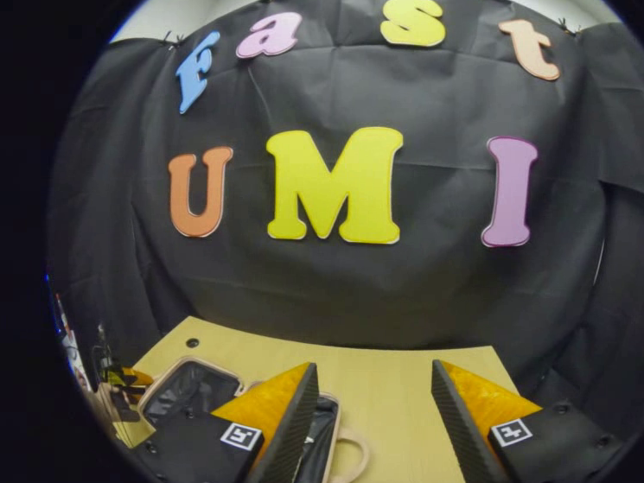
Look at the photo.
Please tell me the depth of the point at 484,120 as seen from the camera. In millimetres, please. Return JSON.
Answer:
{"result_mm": 576}
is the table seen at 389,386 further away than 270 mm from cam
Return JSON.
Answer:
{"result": true}
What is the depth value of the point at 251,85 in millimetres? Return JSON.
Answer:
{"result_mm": 732}
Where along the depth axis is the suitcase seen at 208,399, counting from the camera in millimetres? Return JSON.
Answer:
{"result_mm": 520}
